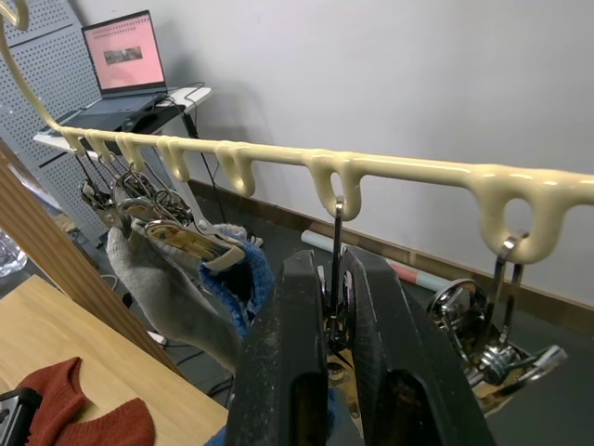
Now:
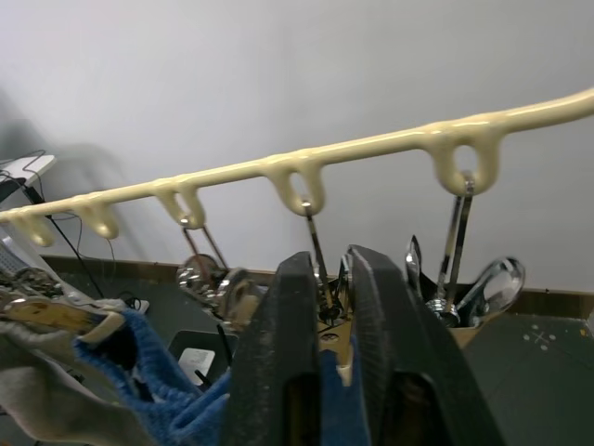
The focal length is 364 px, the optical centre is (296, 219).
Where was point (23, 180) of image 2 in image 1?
[183, 107]
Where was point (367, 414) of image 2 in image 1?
on the gripper
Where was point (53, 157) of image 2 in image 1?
[210, 90]
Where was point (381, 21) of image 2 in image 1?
out of view
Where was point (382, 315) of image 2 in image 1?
on the gripper
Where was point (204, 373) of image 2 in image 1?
hidden
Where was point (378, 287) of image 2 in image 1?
on the gripper
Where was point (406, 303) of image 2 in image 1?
on the gripper
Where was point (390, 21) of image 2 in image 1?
out of view
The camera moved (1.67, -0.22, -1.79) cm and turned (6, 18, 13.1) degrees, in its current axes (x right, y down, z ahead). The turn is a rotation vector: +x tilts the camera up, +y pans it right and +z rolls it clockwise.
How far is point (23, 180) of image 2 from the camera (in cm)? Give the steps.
Match in image 1: (183, 107)
Lens distortion: small
With the camera's turn undone = (183, 107) rotated by (-6, -18, -13.1) degrees = (21, 178)
Shift in x = 21 − 23 = -2 px, too small to triangulate
Estimated depth ≈ 87.4 cm
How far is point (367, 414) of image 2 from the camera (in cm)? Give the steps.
Match in image 1: it moves with the camera, so can't triangulate
Estimated depth ≈ 7.0 cm
